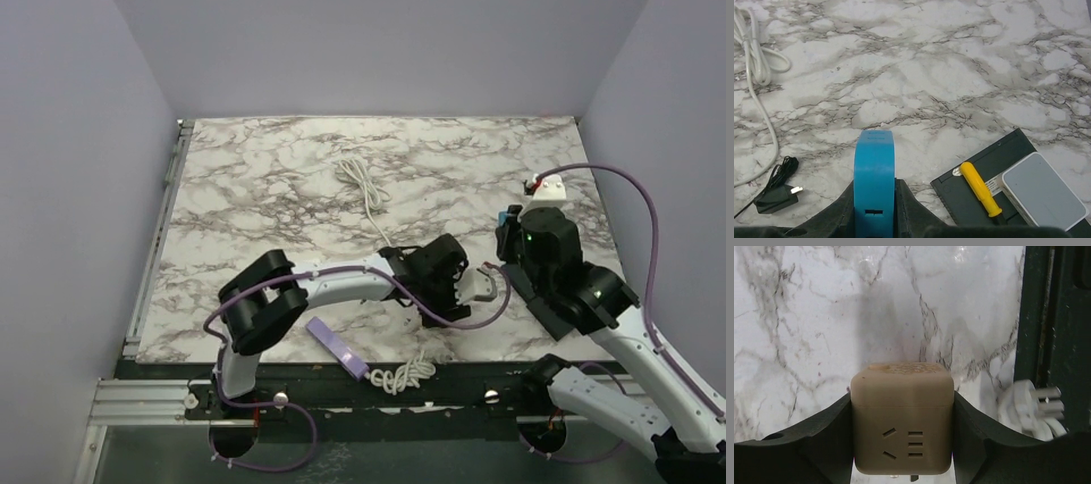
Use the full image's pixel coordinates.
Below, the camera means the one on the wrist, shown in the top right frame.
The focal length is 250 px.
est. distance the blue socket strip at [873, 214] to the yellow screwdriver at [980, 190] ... 274 mm
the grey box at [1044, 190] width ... 73 mm
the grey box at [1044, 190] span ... 104 mm
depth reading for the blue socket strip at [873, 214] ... 100 mm
